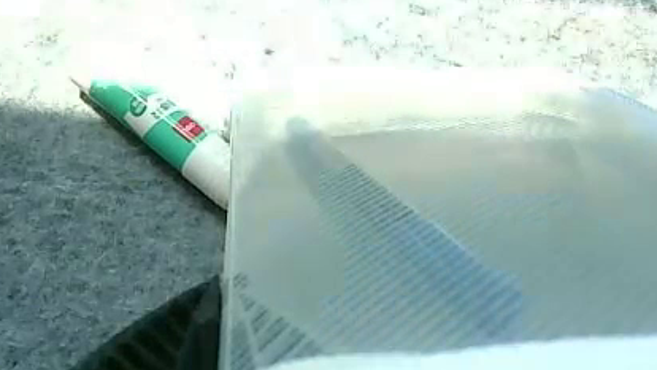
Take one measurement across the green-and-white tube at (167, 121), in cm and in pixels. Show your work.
True span: about 1.8 cm
Opposite edges: (149, 145), (180, 107)
Apparent span = sqrt((180 - 149)^2 + (145 - 107)^2) = 49 px
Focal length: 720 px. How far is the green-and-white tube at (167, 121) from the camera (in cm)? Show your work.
Depth = focal length * true span / apparent span = 720 * 1.8 / 49 = 26.4 cm
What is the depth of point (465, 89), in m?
0.274
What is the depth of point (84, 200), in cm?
27.5
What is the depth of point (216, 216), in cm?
27.1
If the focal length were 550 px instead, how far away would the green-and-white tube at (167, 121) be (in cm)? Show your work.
Depth = focal length * true span / apparent span = 550 * 1.8 / 49 = 20.2 cm
